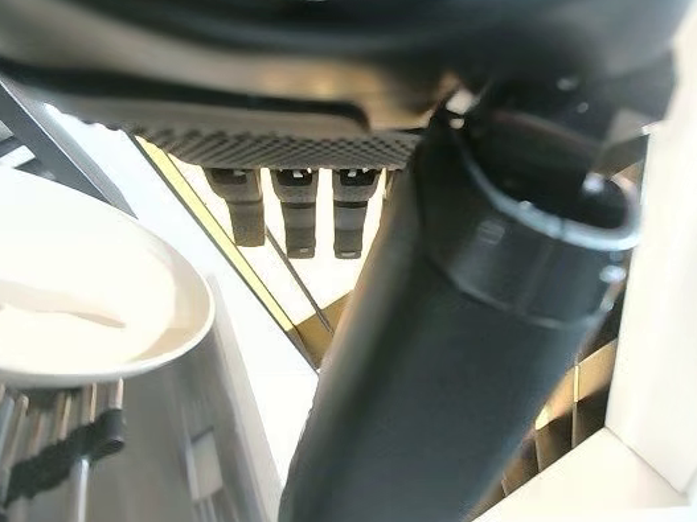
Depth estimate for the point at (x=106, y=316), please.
Depth: 26.4 centimeters.

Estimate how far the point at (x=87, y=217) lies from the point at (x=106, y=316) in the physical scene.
Estimated: 7.3 centimeters.

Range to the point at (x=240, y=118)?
That's 5.9 centimeters.

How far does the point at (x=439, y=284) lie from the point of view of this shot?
I'd say 5.1 centimeters.

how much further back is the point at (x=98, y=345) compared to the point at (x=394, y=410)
It's 18.4 centimeters farther away.

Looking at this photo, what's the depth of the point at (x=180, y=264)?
Its depth is about 29.8 centimeters.

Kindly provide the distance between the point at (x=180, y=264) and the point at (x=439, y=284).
I'd say 28.1 centimeters.

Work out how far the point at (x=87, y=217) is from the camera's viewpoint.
I'd say 28.5 centimeters.

